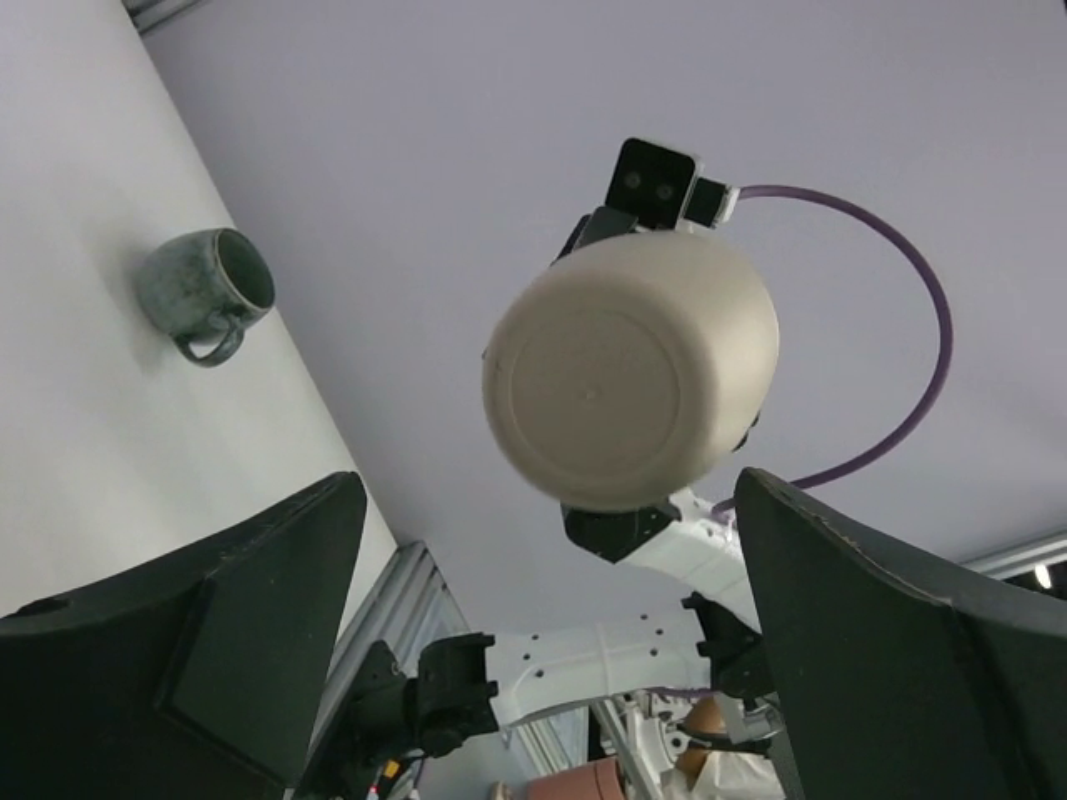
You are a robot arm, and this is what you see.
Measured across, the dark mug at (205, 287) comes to 11 centimeters.
